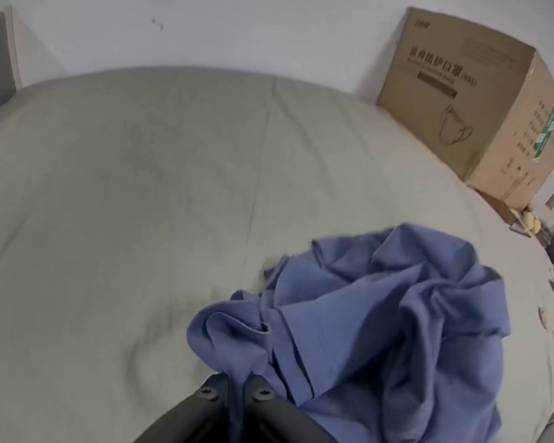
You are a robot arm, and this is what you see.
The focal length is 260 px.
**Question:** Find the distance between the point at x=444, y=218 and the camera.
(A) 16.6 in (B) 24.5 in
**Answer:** A

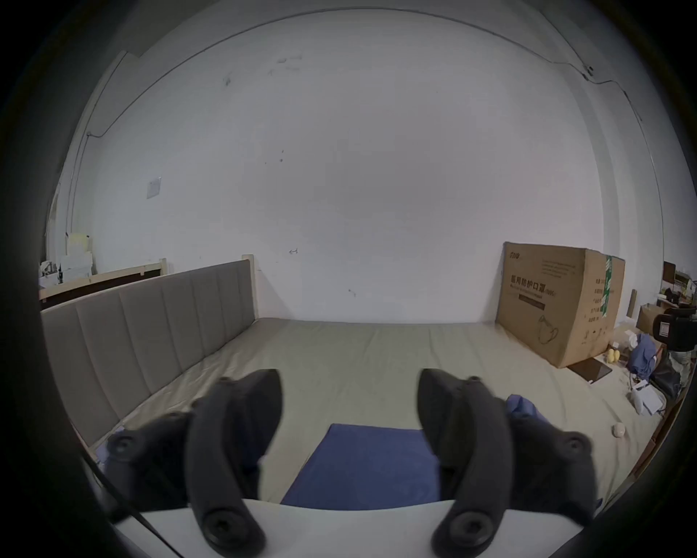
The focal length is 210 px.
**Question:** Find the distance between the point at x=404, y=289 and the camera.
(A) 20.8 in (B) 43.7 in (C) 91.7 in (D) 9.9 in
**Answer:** B

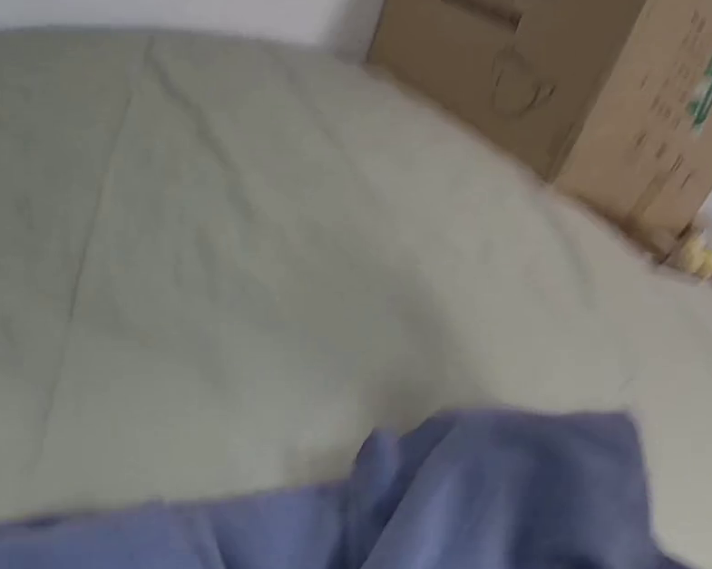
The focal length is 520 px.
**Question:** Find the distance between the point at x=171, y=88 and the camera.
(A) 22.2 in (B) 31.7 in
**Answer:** A

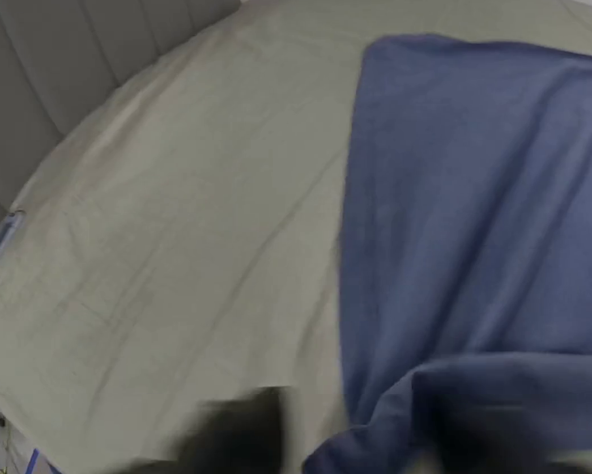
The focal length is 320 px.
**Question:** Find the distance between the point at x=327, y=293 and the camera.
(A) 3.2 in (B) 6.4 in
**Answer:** B

